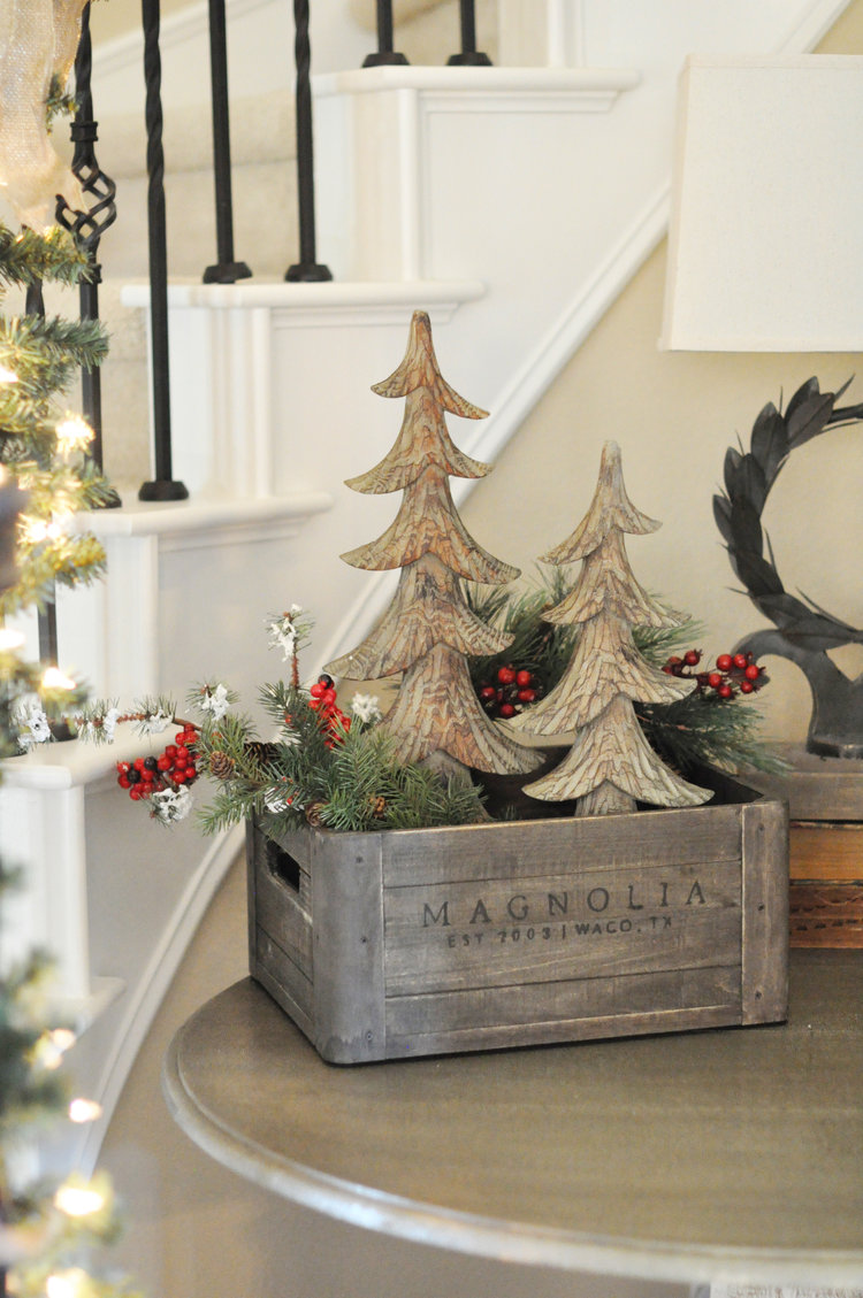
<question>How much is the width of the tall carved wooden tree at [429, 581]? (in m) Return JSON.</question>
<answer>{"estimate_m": 0.15}</answer>
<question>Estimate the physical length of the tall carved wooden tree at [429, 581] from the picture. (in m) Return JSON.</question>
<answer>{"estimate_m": 0.39}</answer>
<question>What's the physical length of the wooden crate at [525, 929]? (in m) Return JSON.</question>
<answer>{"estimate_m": 0.45}</answer>
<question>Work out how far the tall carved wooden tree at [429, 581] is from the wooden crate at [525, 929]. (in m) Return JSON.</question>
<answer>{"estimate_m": 0.31}</answer>
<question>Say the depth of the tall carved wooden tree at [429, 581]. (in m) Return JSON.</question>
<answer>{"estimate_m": 1.84}</answer>
